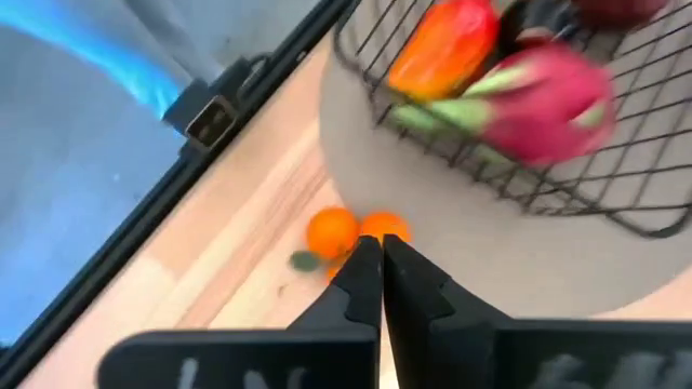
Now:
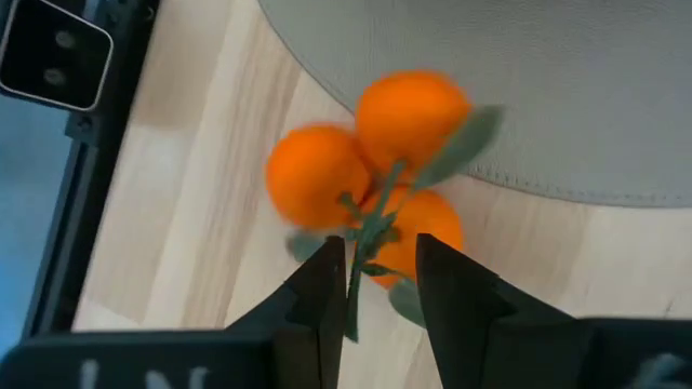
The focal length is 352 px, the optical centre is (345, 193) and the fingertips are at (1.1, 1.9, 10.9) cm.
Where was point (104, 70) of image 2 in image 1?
[223, 132]
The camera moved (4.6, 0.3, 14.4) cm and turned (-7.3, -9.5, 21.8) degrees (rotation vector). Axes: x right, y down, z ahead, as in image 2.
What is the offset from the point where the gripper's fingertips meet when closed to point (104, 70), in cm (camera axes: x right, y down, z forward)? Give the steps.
In image 1: (223, 132)
Lens distortion: small
Without the rotation = (223, 132) rotated by (7.3, 9.5, -21.8) degrees = (261, 128)
Parallax in x = 261 - 104 = 157 px
Pixels from centre = 261 - 345 = -84 px
Depth = (focal length * move right - pixels from centre * move ahead) / parallax = (352 * 4.6 - (-84) * 14.4) / 157 = (1619.2 - (-1209.6)) / 157 = 2828.8 / 157 = 18.0 cm
Right of the camera ~ -12.5 cm
Down from the camera ~ -6.4 cm
From the fingertips = (right, down, depth) - fingertips = (-12.5, -6.4, 18.0) - (1.1, 1.9, 10.9) = (-13.6, -8.3, 7.1) cm
If I closed now, would that point be between the fingertips? no
